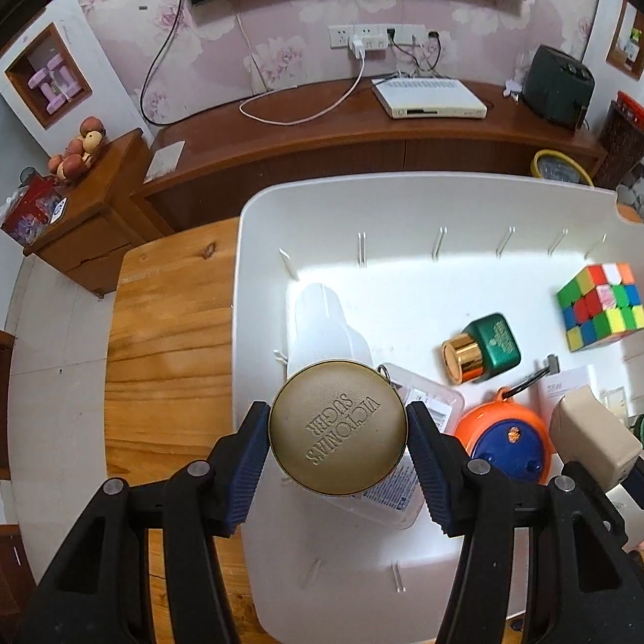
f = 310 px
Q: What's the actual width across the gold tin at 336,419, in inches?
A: Around 2.0 inches, I'd say.
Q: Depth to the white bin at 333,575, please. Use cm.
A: 15.1 centimeters from the camera.
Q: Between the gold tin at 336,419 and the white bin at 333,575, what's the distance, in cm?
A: Close to 13.6 centimeters.
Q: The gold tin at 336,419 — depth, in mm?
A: I'd say 105 millimeters.
